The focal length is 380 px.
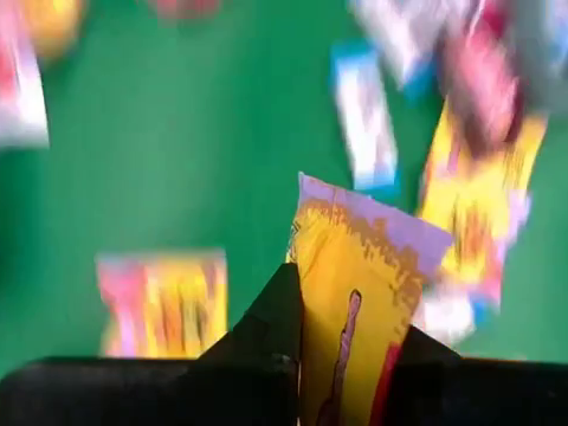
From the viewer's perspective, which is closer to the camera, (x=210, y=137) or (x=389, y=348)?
(x=389, y=348)

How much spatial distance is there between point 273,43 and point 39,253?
0.680 ft

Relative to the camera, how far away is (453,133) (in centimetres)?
27.1

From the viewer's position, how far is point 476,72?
0.25 metres

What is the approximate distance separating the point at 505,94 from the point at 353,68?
0.320 feet

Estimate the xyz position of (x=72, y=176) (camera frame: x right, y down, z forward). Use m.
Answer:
(-0.135, -0.023, 0.235)

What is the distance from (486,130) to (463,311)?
123mm

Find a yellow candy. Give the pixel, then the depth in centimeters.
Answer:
[354, 310], 6.9 centimeters

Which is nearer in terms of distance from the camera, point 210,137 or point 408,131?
point 210,137

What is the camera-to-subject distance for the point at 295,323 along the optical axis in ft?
0.23

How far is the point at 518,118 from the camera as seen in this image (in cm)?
28.8

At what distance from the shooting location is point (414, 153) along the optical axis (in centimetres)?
28.0

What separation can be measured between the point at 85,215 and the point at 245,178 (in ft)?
0.35

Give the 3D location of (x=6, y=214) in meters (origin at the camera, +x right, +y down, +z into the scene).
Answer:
(-0.174, 0.001, 0.226)

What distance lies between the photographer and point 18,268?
0.23m

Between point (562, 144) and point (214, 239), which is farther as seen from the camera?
point (562, 144)

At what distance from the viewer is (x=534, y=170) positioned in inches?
11.74

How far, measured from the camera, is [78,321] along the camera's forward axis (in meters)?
0.23
